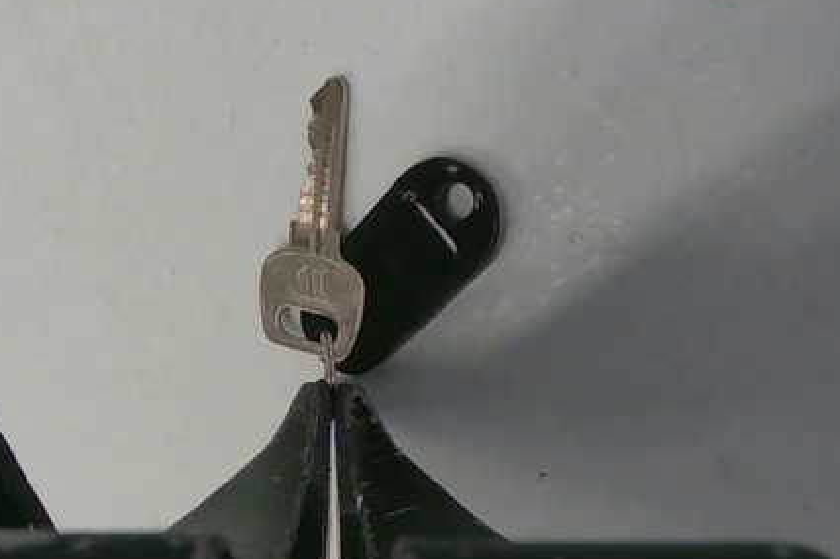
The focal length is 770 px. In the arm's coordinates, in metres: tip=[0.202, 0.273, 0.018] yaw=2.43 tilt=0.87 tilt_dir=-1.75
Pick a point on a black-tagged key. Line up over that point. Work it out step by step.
Black-tagged key: at (430, 236)
Going straight down, the gripper lands at: (352, 389)
Offset right in the picture ≈ 0.018 m
Offset up in the picture ≈ 0.033 m
Picture right, in the arm's axes = (cos(yaw), sin(yaw)) = (cos(2.43), sin(2.43)) = (-0.757, 0.653)
Picture up, in the arm's axes = (-sin(yaw), cos(yaw)) = (-0.653, -0.757)
Move = offset right × picture right + offset up × picture up = 0.018 × (-0.757, 0.653) + 0.033 × (-0.653, -0.757) = (-0.035, -0.013) m
Target = tip + move = (0.202, 0.273) + (-0.035, -0.013) = (0.167, 0.260) m
Distance to move = √((-0.035)² + (-0.013)²) = 0.037 m
Lined up already (within 0.02 m)? 0.037 ≥ 0.02, so no
